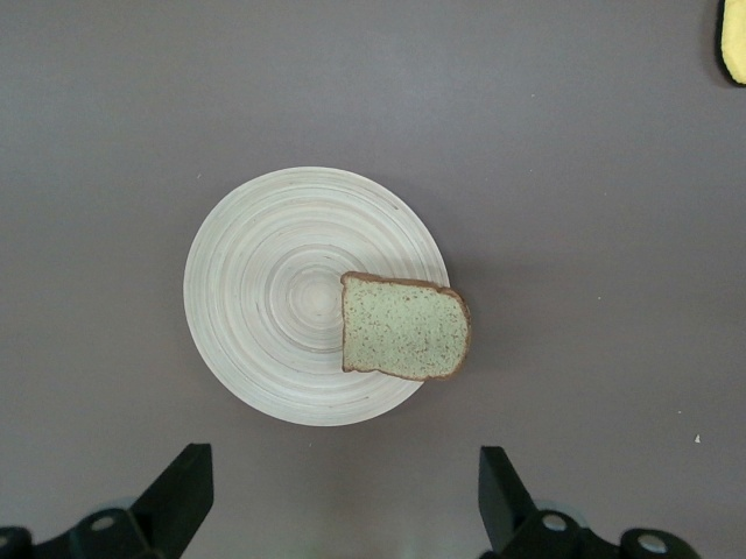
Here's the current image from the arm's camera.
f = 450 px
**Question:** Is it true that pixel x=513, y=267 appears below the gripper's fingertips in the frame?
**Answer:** No.

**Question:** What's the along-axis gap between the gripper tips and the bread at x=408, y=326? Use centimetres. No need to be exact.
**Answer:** ~32 centimetres.

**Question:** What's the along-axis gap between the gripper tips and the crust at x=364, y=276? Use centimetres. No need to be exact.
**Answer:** ~34 centimetres.

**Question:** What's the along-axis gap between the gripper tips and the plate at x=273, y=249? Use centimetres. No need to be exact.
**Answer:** ~35 centimetres.

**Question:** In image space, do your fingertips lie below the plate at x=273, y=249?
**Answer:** Yes.

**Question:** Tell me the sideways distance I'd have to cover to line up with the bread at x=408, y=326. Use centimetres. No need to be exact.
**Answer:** Right: 4 centimetres.

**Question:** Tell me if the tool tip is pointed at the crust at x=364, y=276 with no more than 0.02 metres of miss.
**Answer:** No.

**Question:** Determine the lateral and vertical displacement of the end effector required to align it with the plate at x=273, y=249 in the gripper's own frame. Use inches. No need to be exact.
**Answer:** Left: 4 inches; up: 3 inches.

